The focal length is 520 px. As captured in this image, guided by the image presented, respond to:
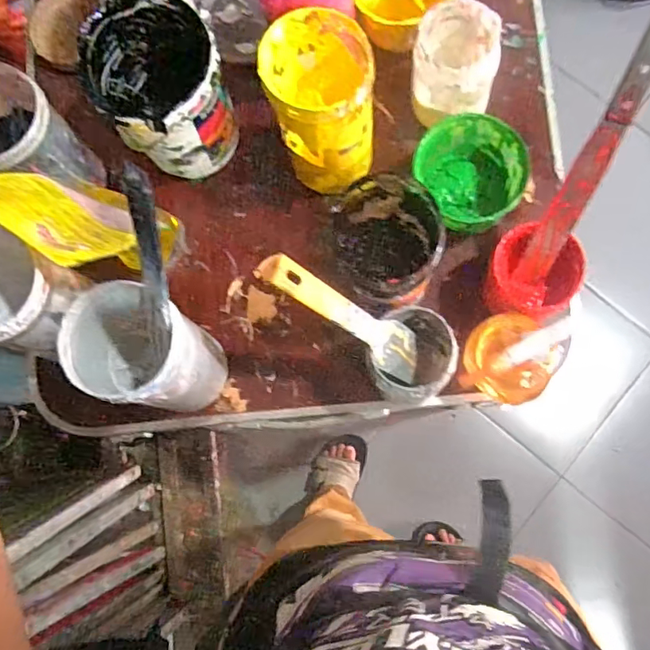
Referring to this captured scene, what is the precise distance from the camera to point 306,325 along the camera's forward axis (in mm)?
576

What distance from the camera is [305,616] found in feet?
1.152

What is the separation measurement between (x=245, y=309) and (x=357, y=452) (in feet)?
2.253

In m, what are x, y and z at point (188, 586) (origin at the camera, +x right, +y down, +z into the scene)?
(-0.283, 0.549, 1.055)

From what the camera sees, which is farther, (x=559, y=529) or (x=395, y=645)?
(x=559, y=529)

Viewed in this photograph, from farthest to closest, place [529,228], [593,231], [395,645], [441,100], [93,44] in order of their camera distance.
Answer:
[593,231] → [441,100] → [93,44] → [529,228] → [395,645]

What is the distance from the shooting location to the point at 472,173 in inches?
23.07

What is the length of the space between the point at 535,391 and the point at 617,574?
0.906m

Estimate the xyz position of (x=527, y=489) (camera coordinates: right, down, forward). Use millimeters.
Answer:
(480, 393, 1159)

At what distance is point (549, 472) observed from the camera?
115.9cm

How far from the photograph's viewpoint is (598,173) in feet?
1.512

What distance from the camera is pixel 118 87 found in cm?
59.9

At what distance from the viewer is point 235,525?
120.3cm

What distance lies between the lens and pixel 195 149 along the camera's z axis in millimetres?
584

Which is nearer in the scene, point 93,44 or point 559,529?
point 93,44

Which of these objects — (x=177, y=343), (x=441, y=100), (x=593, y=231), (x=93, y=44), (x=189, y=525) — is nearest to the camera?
(x=177, y=343)

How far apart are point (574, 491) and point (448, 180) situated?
2.981ft

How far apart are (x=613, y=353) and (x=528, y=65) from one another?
0.907 meters

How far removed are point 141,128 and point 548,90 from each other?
43.7 centimetres

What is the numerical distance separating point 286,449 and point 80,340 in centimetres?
85.2

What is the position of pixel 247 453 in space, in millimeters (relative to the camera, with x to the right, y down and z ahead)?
(-184, 317, 1249)

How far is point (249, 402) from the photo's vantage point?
1.865 ft

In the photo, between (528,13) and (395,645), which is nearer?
(395,645)
